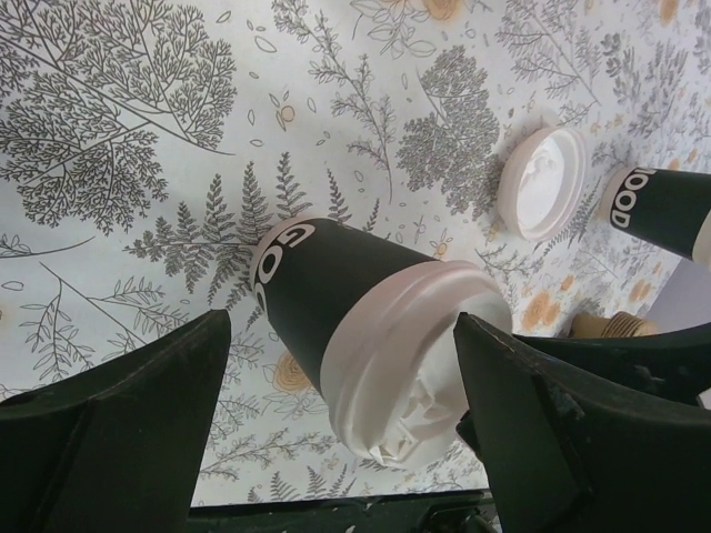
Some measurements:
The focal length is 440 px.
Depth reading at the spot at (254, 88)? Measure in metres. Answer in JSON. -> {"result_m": 0.200}
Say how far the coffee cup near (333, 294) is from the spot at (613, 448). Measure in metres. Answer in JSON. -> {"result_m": 0.116}
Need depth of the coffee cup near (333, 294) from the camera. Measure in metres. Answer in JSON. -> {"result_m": 0.168}
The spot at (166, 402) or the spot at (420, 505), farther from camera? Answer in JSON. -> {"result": "spot at (420, 505)"}
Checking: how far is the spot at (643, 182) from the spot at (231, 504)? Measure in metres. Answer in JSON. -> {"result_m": 0.464}
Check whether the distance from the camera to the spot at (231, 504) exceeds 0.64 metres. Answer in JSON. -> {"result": false}
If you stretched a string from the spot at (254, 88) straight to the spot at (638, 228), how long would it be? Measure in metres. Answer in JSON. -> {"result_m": 0.406}
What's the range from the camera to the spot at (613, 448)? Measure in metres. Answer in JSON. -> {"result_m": 0.062}
